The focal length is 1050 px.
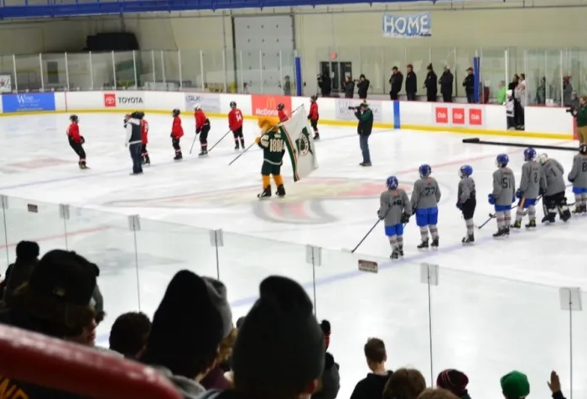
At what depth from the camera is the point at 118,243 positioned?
36.5ft

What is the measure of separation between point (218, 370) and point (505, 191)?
12.1 m

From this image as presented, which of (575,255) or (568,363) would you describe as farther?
(575,255)

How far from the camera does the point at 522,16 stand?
3062 centimetres

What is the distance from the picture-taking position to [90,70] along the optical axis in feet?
128

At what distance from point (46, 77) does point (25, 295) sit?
36.1m

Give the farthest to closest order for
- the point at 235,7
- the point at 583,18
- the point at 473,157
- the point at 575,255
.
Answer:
the point at 235,7, the point at 583,18, the point at 473,157, the point at 575,255

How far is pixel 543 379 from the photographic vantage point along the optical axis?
24.0ft

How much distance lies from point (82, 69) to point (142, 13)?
4.07m

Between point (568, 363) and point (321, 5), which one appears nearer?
point (568, 363)

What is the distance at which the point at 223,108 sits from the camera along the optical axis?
34956 mm

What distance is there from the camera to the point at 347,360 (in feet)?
28.5

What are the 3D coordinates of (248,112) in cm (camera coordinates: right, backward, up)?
(-146, -3424, 283)

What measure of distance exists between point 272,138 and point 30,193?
5461 mm

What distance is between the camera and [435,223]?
1460cm

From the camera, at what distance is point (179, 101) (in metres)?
36.3

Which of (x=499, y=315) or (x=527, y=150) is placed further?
(x=527, y=150)

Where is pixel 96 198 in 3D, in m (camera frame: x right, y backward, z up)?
(-3.79, -20.33, 0.02)

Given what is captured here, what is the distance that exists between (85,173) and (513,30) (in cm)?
1417

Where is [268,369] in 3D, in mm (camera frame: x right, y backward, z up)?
(-55, -2348, -376)

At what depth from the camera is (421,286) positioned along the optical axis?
8031mm

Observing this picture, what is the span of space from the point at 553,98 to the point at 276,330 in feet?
84.7

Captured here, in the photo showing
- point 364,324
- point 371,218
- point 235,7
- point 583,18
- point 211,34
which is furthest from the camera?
point 211,34
